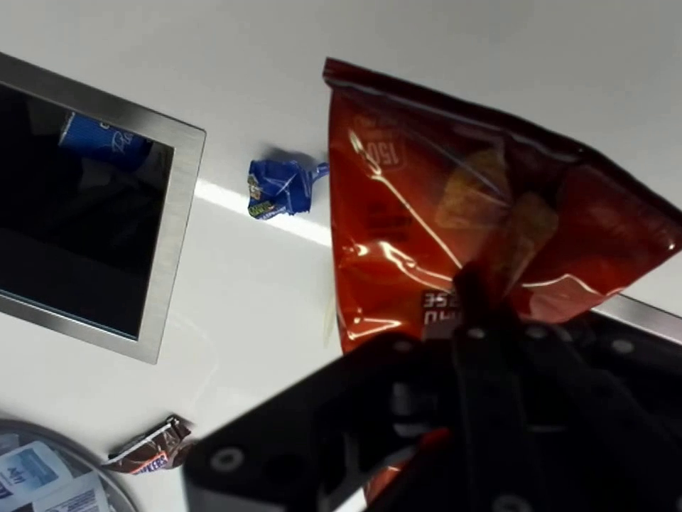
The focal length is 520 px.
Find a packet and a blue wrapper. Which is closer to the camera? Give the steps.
Packet: pixel (464, 187), depth ≈ 15.7 cm
Blue wrapper: pixel (281, 182), depth ≈ 31.8 cm
Depths: 15.7 < 31.8
Closer: packet
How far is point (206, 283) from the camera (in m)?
0.36
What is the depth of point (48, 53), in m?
0.31
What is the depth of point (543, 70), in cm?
28.8
